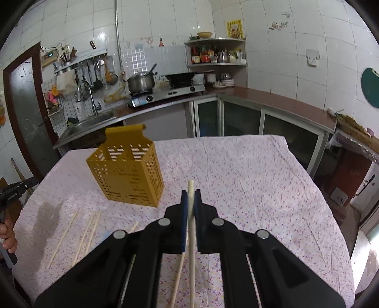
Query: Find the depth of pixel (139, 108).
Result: 41.8 inches.
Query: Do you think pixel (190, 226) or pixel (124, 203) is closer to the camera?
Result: Pixel (190, 226).
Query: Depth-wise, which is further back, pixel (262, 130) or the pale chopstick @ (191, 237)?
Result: Pixel (262, 130).
